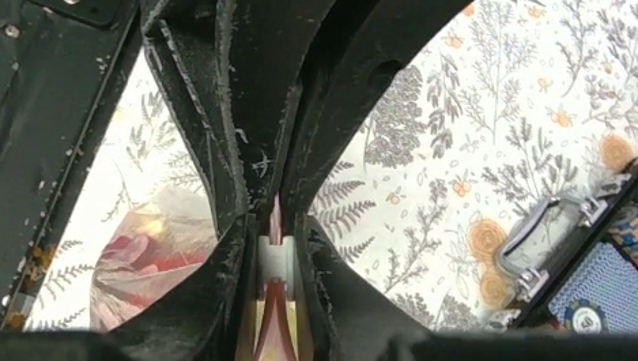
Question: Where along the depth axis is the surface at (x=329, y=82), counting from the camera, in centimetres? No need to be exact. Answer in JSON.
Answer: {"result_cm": 12}

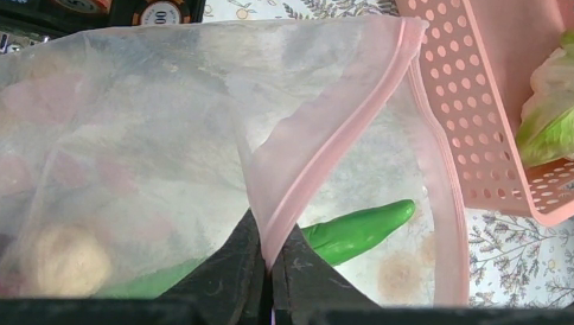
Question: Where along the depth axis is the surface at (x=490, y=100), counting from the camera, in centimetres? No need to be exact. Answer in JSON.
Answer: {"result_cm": 36}

